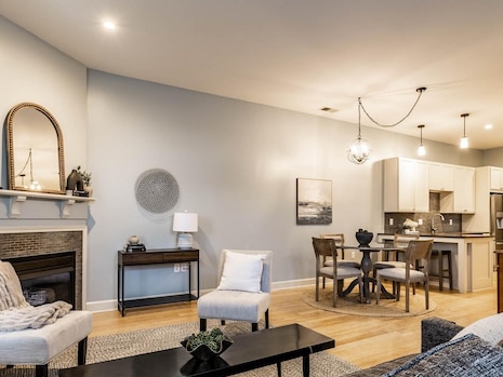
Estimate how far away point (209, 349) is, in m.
1.883
